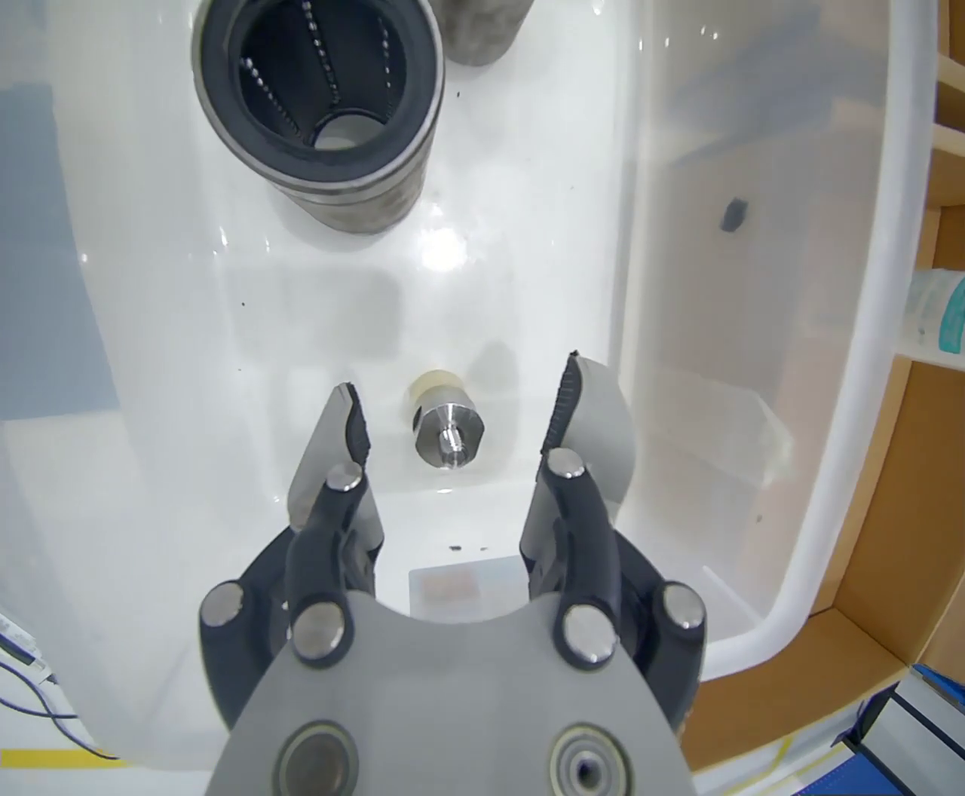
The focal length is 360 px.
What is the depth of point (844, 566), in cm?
25.6
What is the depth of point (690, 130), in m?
0.123
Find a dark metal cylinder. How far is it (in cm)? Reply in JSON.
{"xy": [326, 98], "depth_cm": 11.3}
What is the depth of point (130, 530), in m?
0.158
